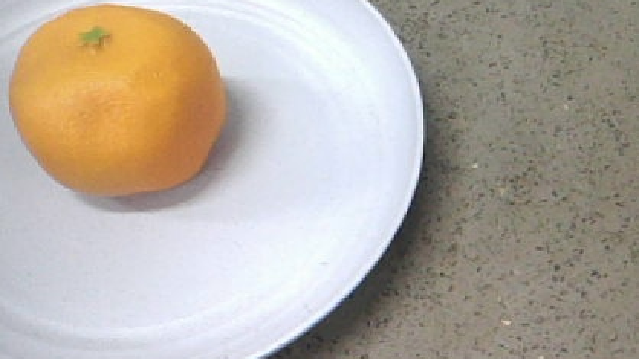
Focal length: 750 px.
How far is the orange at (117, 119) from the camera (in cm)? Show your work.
Actual size ≈ 6.9 cm
Endpoints: (117, 5), (117, 194)
Size in pixels = 194 − 5 = 189 px
Distance from the camera = focal length × actual size / size in pixels = 750 × 6.9 / 189 = 27.4 cm
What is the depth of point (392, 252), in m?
0.298
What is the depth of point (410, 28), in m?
0.361
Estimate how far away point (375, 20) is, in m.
0.318
